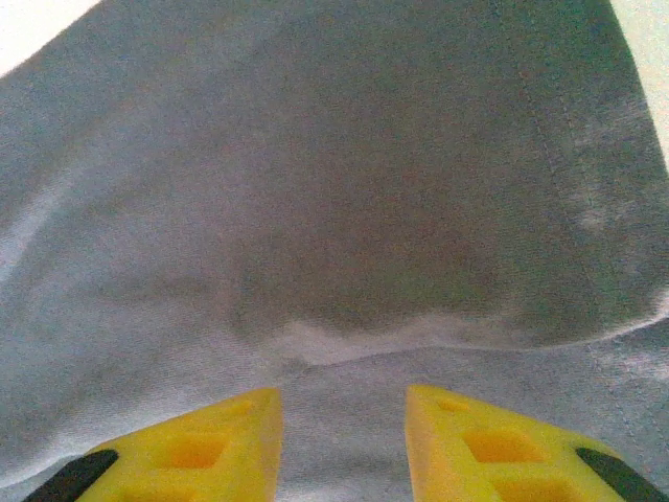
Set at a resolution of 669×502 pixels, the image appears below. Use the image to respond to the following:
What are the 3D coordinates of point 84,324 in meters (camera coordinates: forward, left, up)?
(0.157, 0.096, -0.027)

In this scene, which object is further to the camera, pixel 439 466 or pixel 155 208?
pixel 155 208

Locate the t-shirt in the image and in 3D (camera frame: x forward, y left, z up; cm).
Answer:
(335, 209), at (12.6, 0.0, 1.4)

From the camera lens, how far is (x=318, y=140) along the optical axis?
0.406 feet

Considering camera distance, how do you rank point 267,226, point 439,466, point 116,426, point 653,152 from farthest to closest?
point 116,426, point 267,226, point 653,152, point 439,466

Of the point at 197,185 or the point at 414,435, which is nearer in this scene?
the point at 414,435

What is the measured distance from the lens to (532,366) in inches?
4.70

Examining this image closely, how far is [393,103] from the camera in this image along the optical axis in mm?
117

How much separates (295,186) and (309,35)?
0.044 metres

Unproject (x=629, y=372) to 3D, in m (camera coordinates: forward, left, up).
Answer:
(0.113, -0.082, -0.032)

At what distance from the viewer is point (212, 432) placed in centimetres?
7.0

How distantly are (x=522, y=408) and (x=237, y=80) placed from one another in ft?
0.431

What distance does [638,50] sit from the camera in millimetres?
100

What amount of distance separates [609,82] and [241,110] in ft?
0.332

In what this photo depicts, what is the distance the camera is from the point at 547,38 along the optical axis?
0.342 feet

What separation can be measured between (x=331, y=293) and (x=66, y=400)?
0.404 ft

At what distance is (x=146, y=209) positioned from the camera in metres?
0.142

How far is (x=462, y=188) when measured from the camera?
0.116 m
